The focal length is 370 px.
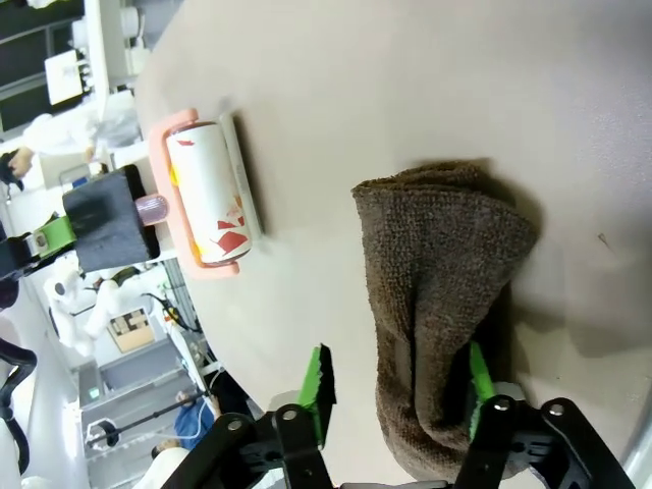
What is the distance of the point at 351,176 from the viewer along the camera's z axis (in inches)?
7.48

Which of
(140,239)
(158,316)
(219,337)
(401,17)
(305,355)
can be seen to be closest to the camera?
(401,17)

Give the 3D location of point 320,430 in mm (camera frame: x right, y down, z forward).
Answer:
(0, 50, 98)

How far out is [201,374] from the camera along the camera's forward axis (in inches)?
80.08

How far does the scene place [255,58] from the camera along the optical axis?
0.738ft

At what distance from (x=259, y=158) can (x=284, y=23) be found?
106 mm

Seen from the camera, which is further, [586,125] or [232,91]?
[232,91]

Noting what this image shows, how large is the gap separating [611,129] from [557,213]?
3.5 cm

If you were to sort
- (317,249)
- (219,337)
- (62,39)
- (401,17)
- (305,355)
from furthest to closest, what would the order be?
1. (62,39)
2. (219,337)
3. (305,355)
4. (317,249)
5. (401,17)

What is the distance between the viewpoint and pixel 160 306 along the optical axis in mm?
2485

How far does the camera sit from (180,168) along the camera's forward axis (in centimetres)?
25.4

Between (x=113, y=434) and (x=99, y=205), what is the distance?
217.5cm

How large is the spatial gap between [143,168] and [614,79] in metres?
0.31

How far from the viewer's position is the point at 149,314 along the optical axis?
102.62 inches

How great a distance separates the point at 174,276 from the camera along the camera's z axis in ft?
6.24

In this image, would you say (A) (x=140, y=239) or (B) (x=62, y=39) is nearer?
(A) (x=140, y=239)

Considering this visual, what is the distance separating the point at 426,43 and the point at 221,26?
0.640 feet

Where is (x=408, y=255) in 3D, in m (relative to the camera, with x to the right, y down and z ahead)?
(0.027, 0.000, 0.114)

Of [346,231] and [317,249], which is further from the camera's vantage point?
[317,249]

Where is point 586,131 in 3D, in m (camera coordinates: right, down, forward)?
(0.081, -0.038, 0.089)

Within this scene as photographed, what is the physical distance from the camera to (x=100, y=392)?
4.67 meters

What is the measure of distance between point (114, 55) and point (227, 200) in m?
1.30

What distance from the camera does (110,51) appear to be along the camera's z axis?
1.08 metres
